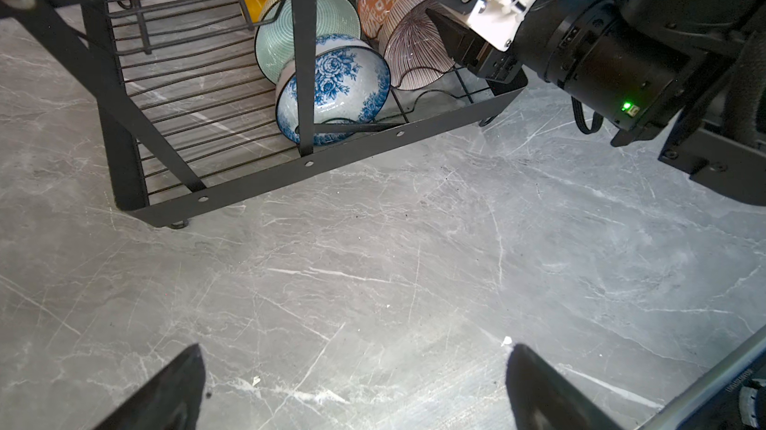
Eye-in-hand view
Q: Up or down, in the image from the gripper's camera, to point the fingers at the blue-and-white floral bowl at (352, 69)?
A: up
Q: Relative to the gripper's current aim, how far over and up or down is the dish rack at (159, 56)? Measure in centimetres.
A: 22.8 left and 4.9 up
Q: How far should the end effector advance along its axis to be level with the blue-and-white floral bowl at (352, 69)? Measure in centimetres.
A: 28.7
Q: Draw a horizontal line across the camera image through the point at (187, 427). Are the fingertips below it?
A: no
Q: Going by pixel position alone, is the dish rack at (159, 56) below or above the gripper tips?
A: above
